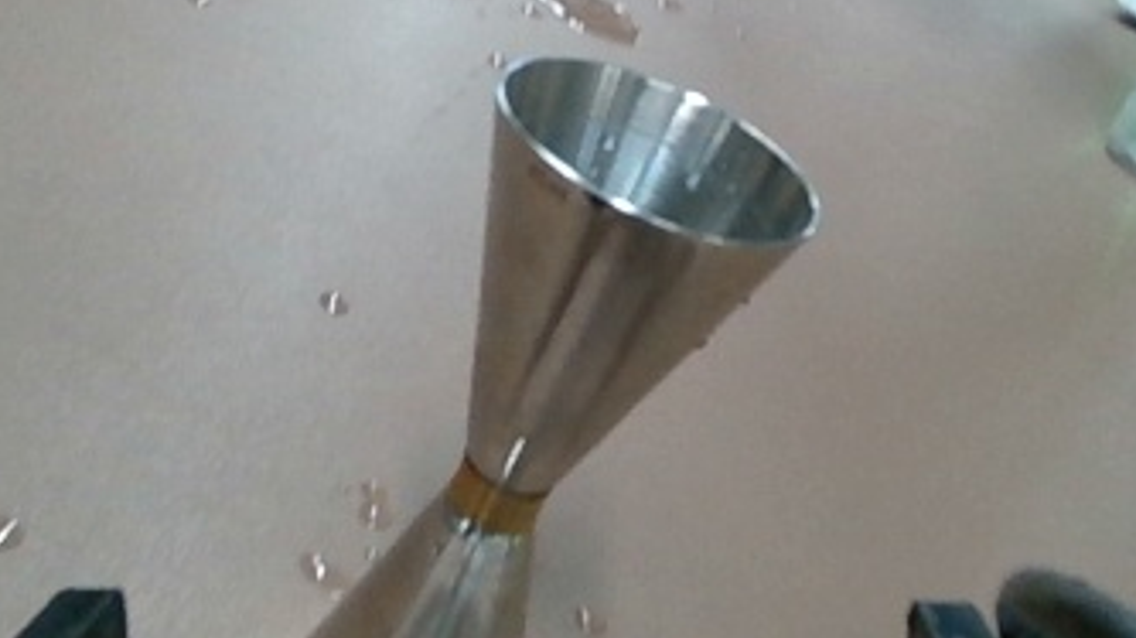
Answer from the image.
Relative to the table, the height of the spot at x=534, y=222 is 4.2 inches.
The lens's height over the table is 7.3 inches.
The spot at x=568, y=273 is 4.1 inches above the table.
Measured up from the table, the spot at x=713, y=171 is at 4.5 inches.
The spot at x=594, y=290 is 4.0 inches above the table.
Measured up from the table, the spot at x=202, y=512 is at 0.0 inches.
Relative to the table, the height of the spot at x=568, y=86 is 4.6 inches.
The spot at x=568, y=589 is 0.0 inches above the table.
